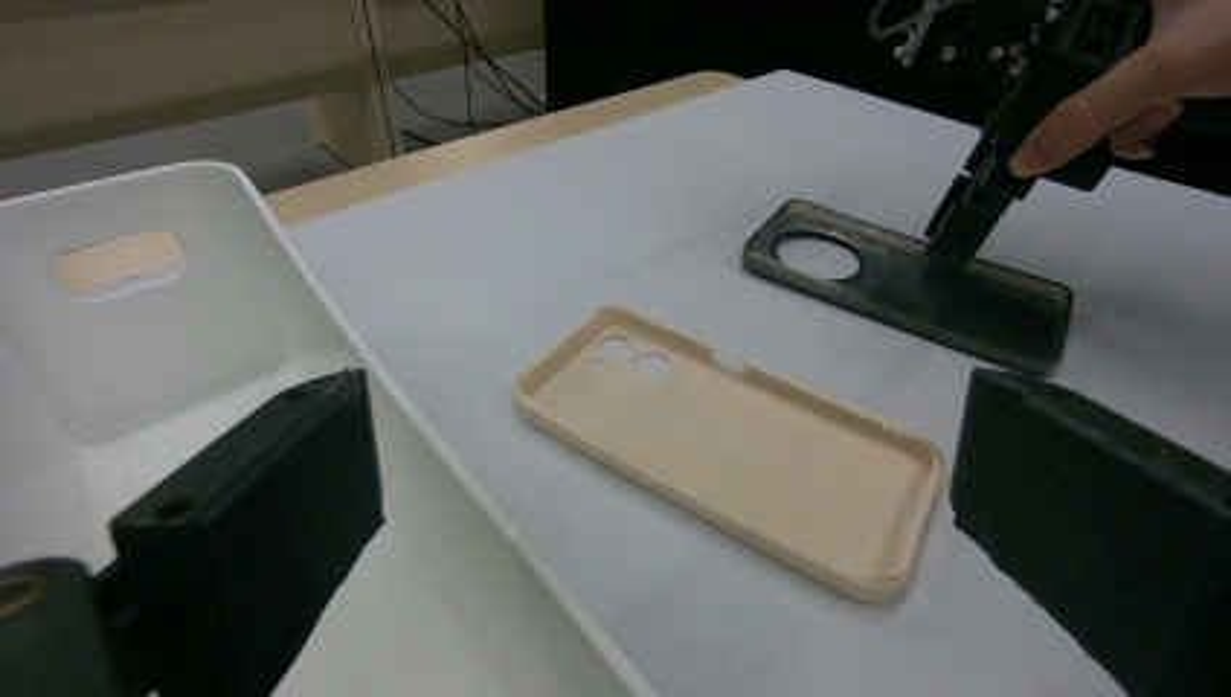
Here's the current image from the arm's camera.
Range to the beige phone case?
I'd say 0.264 m.

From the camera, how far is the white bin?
That's 0.277 m.

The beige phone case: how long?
I'd guess 0.170 m.

